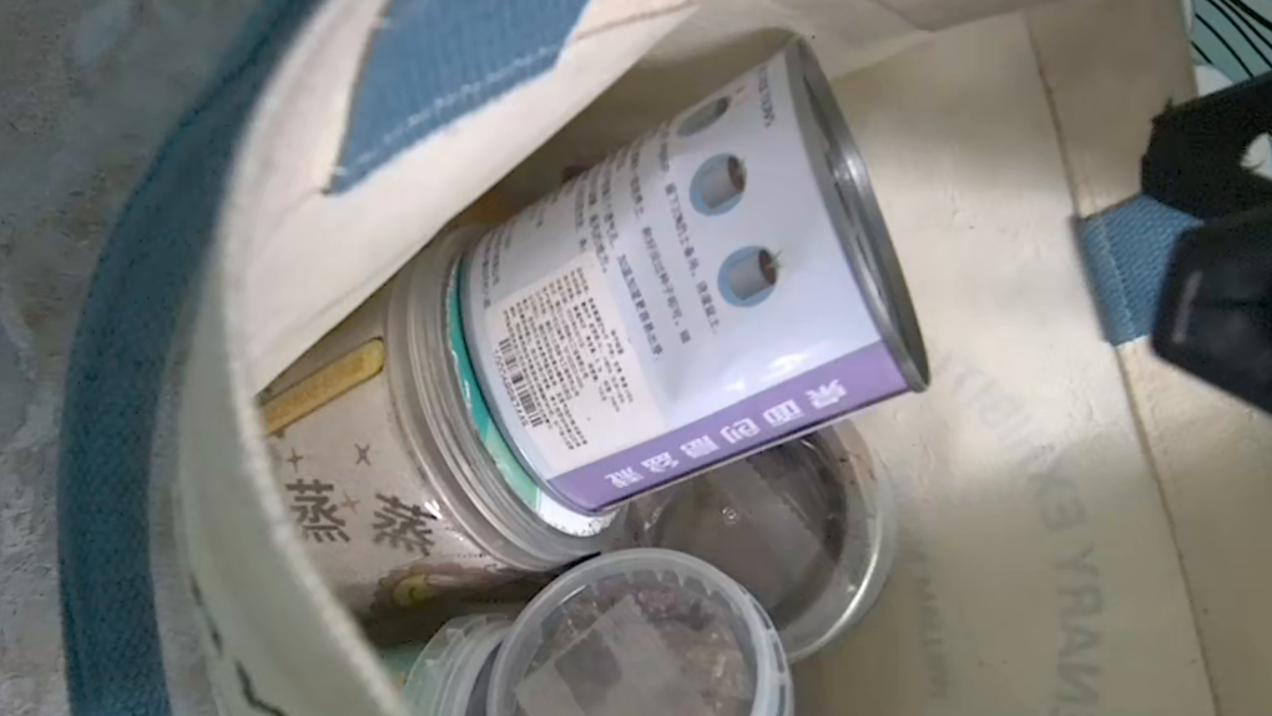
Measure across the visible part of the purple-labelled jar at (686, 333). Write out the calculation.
Real size ≈ 6.5 cm
Edges: (613, 154), (736, 456)
Apparent size = √((736 − 613)² + (456 − 154)²) = 326 px
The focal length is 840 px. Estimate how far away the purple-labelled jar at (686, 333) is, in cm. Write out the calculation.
Distance from the camera = focal length × real size / apparent size = 840 × 6.5 / 326 = 16.7 cm
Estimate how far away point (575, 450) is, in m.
0.18
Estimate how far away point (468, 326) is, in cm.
18.8
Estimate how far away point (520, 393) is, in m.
0.18
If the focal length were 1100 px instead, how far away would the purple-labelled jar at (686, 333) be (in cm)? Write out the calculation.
Distance from the camera = focal length × real size / apparent size = 1100 × 6.5 / 326 = 21.9 cm
